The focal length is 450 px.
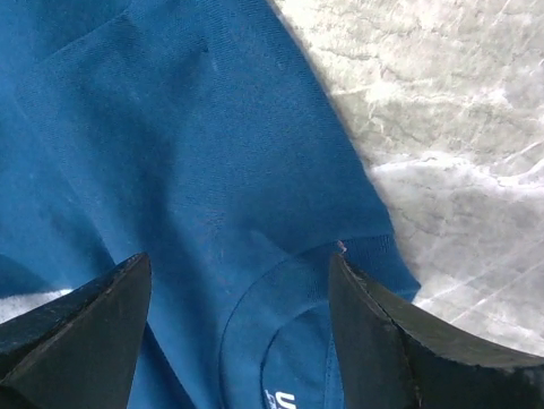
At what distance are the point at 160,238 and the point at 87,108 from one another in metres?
0.06

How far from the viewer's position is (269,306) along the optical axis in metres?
0.19

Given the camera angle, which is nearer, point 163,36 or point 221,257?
point 163,36

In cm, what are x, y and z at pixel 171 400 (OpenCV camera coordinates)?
(-4.8, 9.3, 20.7)

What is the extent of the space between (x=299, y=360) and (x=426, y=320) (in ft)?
0.38

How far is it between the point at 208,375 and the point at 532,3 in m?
0.19

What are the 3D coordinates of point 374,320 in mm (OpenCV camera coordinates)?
(21, 23, 91)

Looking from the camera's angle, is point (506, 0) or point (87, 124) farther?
point (87, 124)

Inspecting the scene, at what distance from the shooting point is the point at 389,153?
15.8 centimetres

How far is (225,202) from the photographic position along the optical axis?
181 millimetres

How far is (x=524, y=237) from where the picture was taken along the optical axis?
0.16m

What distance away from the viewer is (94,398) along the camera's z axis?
9.5 centimetres

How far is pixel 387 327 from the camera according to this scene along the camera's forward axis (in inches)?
3.38

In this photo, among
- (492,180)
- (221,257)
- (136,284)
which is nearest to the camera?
(136,284)

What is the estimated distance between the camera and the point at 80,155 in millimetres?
174

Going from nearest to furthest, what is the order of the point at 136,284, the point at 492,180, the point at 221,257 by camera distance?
1. the point at 136,284
2. the point at 492,180
3. the point at 221,257

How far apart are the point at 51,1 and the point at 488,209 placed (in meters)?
0.18

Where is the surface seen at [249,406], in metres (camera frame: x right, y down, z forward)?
(-0.011, 0.098, 0.214)

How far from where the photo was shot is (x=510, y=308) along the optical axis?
16.8 cm

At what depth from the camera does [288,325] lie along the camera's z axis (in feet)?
0.64

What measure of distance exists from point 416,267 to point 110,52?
0.14 metres

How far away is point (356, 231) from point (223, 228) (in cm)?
5.5

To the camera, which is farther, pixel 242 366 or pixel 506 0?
pixel 242 366
